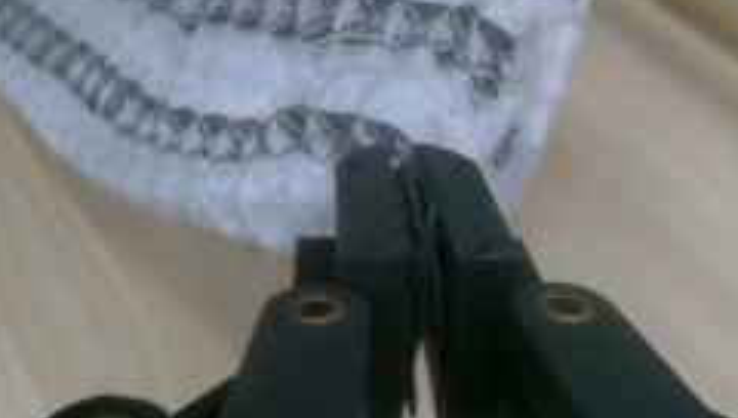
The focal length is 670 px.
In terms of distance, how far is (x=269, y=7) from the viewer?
12.8 cm

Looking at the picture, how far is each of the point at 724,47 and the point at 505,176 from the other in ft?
0.314

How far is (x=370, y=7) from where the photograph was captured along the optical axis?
4.70 inches

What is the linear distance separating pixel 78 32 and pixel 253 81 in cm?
8.8

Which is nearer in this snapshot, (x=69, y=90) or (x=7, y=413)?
(x=7, y=413)

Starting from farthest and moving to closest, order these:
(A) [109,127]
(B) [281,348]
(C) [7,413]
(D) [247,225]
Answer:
(A) [109,127] > (C) [7,413] > (D) [247,225] > (B) [281,348]

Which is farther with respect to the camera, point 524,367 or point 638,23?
point 638,23

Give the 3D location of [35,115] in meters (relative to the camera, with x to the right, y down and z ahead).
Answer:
(-0.091, -0.026, 0.176)

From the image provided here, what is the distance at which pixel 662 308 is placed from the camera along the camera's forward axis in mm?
151

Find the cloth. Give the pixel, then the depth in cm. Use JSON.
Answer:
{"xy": [302, 16], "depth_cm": 12.4}

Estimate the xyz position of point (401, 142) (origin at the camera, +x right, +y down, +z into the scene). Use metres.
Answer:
(0.005, -0.011, 0.111)

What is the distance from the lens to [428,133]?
11.3 centimetres

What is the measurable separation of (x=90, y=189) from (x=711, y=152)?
155mm

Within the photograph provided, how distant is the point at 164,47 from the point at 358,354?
13.9 cm

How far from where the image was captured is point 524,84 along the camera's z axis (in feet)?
0.402

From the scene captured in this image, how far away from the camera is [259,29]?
12.8cm

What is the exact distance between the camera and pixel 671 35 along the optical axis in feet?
0.595

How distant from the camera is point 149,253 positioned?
0.160 meters
